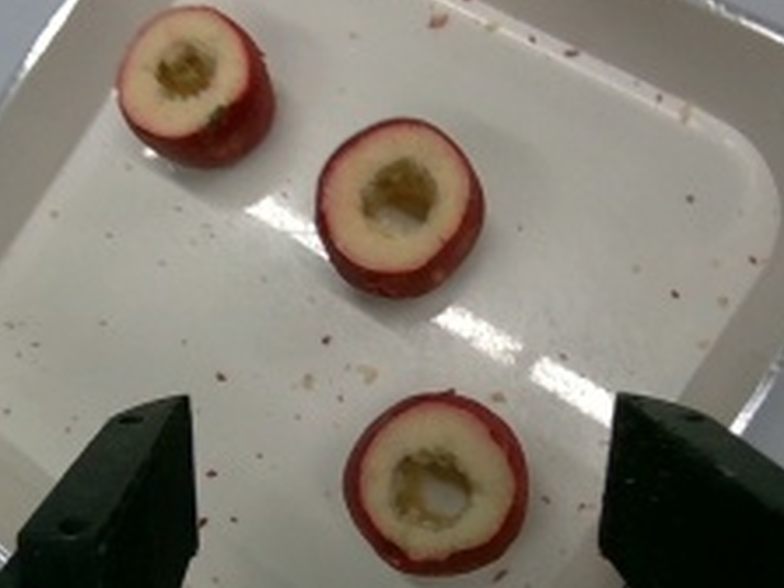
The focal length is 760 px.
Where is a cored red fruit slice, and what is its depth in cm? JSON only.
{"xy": [435, 463], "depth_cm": 12.6}
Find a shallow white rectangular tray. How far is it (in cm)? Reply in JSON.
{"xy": [110, 281], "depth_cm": 16.2}
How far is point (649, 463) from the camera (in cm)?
8.9
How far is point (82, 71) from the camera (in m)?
0.16
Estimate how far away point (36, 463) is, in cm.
16.0
